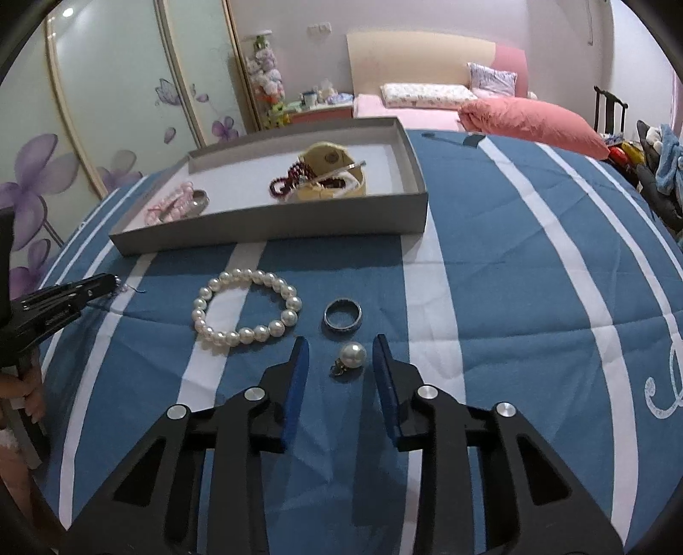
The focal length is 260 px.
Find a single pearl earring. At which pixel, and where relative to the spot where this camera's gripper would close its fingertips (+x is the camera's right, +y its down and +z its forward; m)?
[352,357], offset (0.004, 0.002, -0.006)

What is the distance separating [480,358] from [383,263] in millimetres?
86

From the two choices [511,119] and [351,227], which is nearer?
[351,227]

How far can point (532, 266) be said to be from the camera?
152 millimetres

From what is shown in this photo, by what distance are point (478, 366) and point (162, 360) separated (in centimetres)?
19.3

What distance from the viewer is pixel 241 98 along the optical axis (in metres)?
1.672

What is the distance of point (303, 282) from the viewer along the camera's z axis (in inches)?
6.72

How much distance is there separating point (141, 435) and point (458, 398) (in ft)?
0.605

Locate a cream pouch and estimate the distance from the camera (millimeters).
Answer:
[333, 179], 209 millimeters

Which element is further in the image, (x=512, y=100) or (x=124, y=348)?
(x=512, y=100)

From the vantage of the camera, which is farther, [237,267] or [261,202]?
[261,202]

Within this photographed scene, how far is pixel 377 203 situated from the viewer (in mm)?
167

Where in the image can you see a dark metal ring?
[342,319]

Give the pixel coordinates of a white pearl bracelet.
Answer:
(246, 312)

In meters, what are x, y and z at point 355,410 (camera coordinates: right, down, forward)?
(0.007, 0.063, 0.114)

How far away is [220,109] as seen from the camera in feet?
4.718

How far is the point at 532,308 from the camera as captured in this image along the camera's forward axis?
13.2cm

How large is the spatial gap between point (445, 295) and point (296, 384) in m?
0.103

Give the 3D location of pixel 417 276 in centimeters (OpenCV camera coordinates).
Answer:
(4.8, -0.1, 16.1)

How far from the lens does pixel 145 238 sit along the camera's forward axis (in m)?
0.205

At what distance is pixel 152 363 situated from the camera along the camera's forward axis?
0.460 feet
